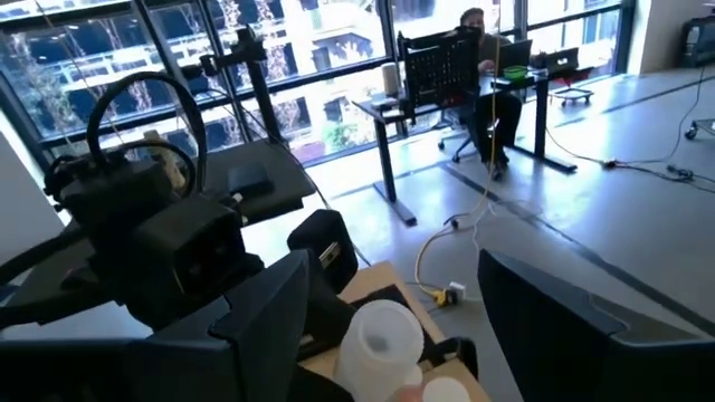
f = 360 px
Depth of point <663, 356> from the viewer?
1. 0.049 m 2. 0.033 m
1.
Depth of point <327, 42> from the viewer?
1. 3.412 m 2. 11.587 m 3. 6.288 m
1.
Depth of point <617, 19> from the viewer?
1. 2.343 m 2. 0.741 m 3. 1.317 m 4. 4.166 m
4.
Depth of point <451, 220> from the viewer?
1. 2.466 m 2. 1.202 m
1.
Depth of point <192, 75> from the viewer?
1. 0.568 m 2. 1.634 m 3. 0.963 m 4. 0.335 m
3.
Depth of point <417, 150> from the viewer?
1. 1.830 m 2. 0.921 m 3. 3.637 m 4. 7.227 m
3.
